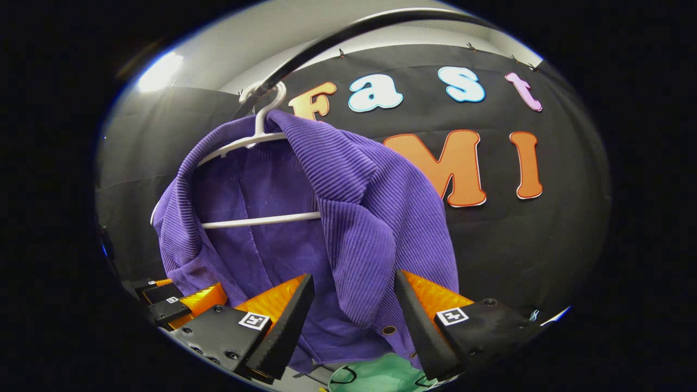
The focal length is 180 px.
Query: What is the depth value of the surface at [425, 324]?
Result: 6.3 cm.
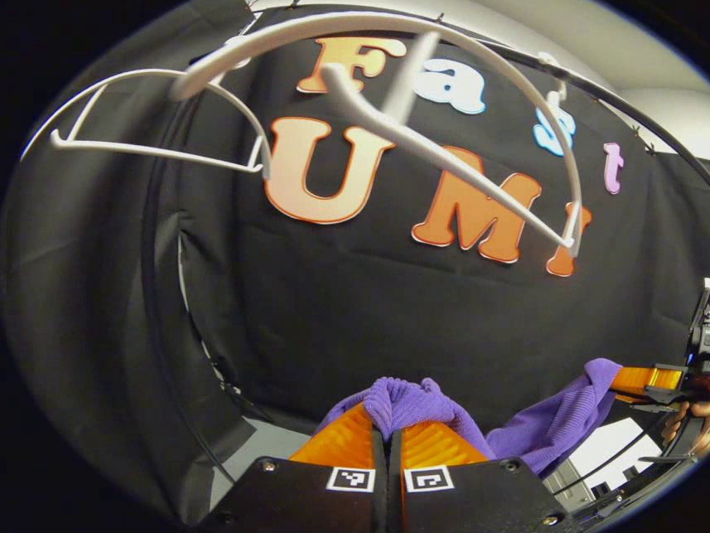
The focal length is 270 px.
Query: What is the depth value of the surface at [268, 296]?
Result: 77.1 cm.
